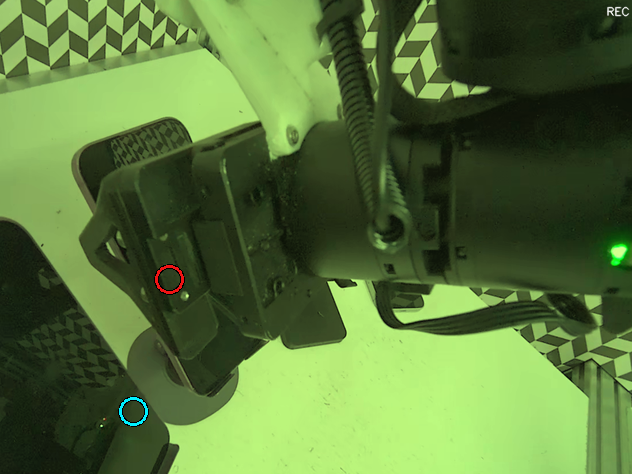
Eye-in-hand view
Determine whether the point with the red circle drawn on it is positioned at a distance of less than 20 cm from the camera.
Yes.
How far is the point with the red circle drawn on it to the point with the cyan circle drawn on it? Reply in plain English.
Straight-line distance, the point with the red circle drawn on it to the point with the cyan circle drawn on it: 8.8 cm.
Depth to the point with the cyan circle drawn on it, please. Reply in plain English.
Judging by eye, the point with the cyan circle drawn on it is 17.4 cm from the camera.
